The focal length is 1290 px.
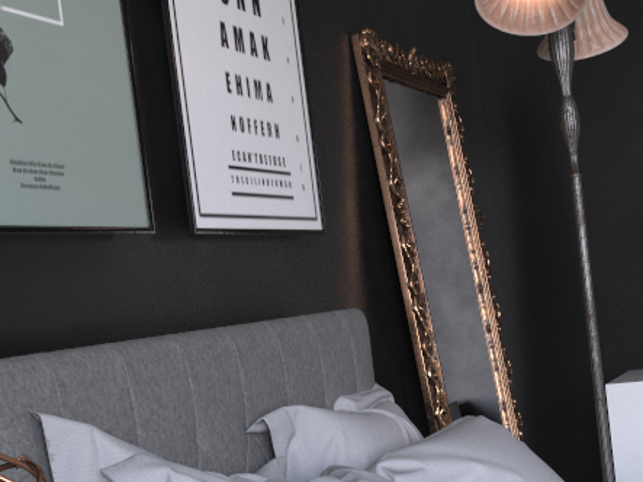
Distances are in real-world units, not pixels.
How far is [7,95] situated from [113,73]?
39cm

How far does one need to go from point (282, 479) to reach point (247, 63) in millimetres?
1185

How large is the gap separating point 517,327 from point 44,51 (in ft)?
11.4

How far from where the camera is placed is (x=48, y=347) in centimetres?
250

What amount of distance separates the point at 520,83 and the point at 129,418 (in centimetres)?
359

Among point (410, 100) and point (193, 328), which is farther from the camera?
point (410, 100)

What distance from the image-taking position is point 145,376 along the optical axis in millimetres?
2502

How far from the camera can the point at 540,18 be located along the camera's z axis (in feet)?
12.6

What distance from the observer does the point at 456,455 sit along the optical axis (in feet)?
9.26

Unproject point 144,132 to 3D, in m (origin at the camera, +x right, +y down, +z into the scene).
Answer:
(-0.40, -0.24, 2.95)

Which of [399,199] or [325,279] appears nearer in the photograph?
[325,279]

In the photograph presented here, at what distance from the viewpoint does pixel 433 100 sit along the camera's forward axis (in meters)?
4.91

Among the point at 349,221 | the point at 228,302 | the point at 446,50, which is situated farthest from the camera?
the point at 446,50

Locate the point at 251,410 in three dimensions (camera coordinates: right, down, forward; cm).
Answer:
(-16, 38, 288)

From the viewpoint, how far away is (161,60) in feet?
10.1

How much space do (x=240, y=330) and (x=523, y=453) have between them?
72cm

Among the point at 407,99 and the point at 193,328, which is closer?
the point at 193,328

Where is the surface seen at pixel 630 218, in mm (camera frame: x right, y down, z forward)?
(1317, -97, 5451)

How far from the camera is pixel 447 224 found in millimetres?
4750

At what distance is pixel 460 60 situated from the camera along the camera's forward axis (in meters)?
5.48

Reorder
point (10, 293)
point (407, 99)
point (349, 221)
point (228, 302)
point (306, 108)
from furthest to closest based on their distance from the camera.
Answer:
point (407, 99) > point (349, 221) > point (306, 108) > point (228, 302) > point (10, 293)

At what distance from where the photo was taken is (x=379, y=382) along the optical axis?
412 centimetres

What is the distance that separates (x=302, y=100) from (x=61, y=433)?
1.76 m
